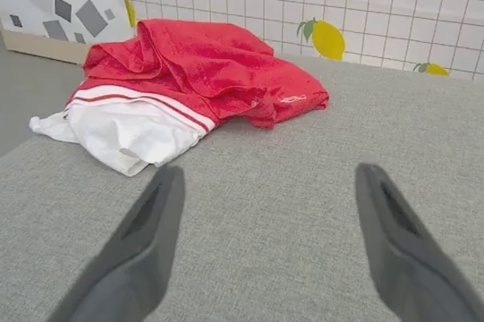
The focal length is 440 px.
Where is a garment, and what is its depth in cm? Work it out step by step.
Position in the image: (175, 80)
Edge pixels: (35, 133), (272, 52)
Size in the image = sqrt((272 - 35)^2 + (133 - 52)^2) = 250 px
Physical size: about 23.4 cm
Distance from the camera = focal length * physical size / size in the image = 440 * 23.4 / 250 = 41.2 cm
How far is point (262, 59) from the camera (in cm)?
41.2
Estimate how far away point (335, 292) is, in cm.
23.9
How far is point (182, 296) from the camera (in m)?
0.240
